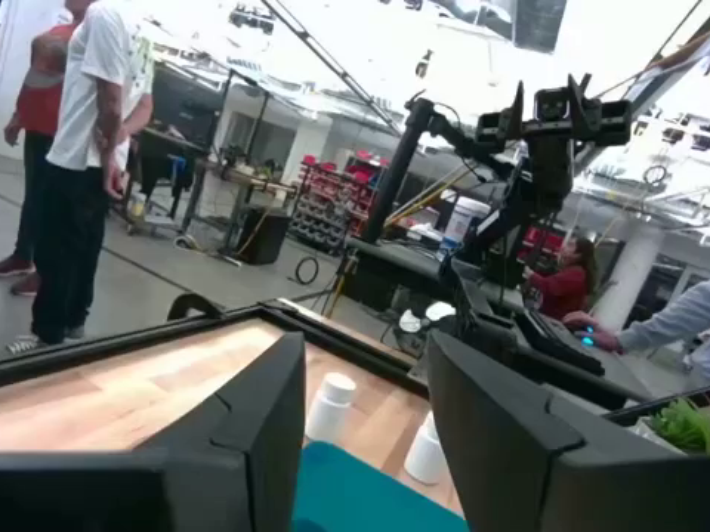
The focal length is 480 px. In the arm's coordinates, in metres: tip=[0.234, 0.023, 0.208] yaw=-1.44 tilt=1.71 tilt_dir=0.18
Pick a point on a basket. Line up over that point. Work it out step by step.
Basket: pixel (364, 495)
Going straight down, the gripper lands: below the picture
Offset right in the picture ≈ 0.106 m
Offset up in the picture ≈ 0.289 m
Picture right, in the arm's axes = (cos(yaw), sin(yaw)) = (cos(-1.44), sin(-1.44)) = (0.130, -0.991)
Picture up, in the arm's axes = (-sin(yaw), cos(yaw)) = (0.991, 0.130)
Move = offset right · picture right + offset up · picture up = 0.106 · (0.130, -0.991) + 0.289 · (0.991, 0.130) = (0.300, -0.067) m
New position = tip + move = (0.234, 0.023) + (0.300, -0.067) = (0.534, -0.044) m
Distance to move = √(0.300² + (-0.067)²) = 0.307 m
Lined up before moving (within 0.02 m)? 0.307 ≥ 0.02, so no
